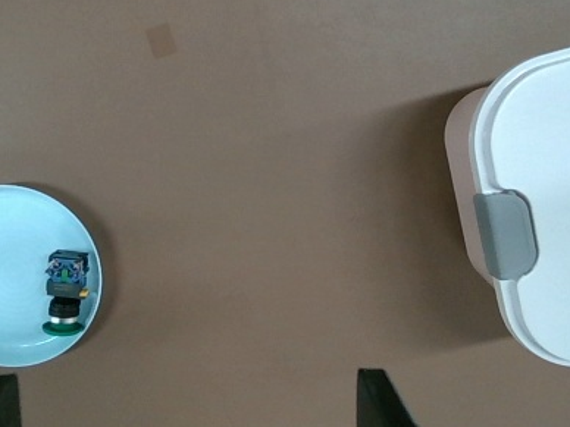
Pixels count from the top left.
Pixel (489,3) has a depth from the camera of 54.6 centimetres.
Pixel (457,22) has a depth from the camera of 54.7 centimetres.
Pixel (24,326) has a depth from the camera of 56.5 centimetres.
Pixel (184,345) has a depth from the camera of 58.7 centimetres.
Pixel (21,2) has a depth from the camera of 50.7 centimetres.
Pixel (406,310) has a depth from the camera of 59.8 centimetres.
